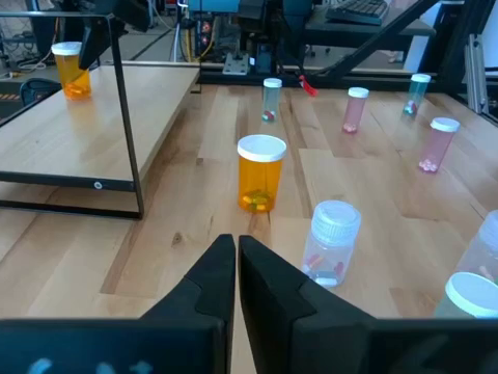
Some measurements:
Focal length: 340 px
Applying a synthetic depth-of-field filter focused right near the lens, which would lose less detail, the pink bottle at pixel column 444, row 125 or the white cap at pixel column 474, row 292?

the white cap

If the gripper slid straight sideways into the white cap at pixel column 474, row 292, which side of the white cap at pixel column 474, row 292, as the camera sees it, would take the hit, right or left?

left

